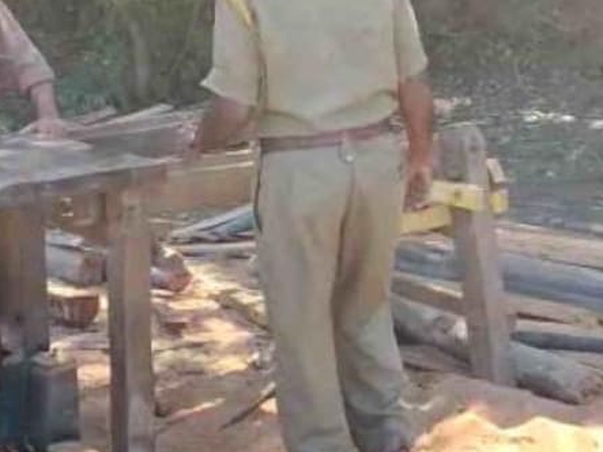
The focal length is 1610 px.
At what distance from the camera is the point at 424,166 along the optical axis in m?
4.94

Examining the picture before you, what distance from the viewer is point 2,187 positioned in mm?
4463

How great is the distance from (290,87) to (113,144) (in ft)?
4.03

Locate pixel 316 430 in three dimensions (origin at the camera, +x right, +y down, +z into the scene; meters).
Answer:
(0.04, 0.60, 4.71)

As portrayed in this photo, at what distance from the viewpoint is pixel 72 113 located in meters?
14.5

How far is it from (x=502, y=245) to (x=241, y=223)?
5.40ft

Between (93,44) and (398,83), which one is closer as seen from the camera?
(398,83)

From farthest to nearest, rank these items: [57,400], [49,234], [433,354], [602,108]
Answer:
[602,108], [49,234], [433,354], [57,400]

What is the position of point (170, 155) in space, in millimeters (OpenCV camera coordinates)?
(-452, -242, 5539)

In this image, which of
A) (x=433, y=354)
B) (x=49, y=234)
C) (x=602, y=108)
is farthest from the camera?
(x=602, y=108)

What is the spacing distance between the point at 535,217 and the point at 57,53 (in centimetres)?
667

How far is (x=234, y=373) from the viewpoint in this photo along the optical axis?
630 cm

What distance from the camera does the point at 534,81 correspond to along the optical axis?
15.3 m

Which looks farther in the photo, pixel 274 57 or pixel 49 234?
pixel 49 234

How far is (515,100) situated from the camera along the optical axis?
14616mm

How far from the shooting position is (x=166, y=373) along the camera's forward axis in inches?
250

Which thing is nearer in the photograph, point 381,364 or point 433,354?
point 381,364

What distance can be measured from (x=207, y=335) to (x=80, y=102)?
26.9 feet

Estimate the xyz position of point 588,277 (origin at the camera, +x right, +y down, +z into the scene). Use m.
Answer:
(1.28, 0.23, 7.21)

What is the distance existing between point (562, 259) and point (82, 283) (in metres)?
2.31

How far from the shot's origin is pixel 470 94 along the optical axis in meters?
15.0

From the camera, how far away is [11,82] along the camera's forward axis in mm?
5950

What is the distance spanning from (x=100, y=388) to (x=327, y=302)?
70.4 inches
